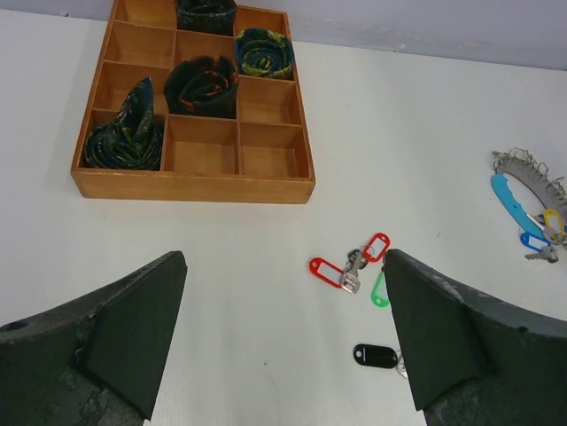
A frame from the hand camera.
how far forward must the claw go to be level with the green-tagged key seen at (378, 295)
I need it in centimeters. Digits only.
9.9
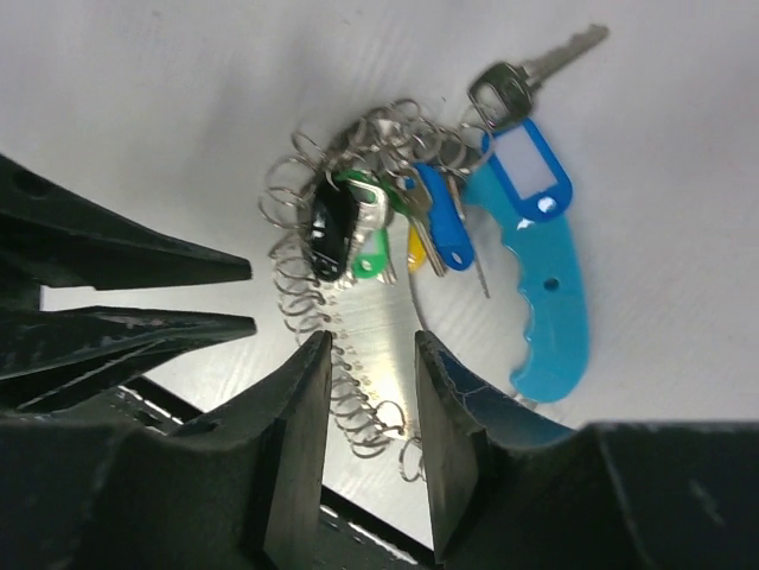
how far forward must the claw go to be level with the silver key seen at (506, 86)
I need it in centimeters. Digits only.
9.4
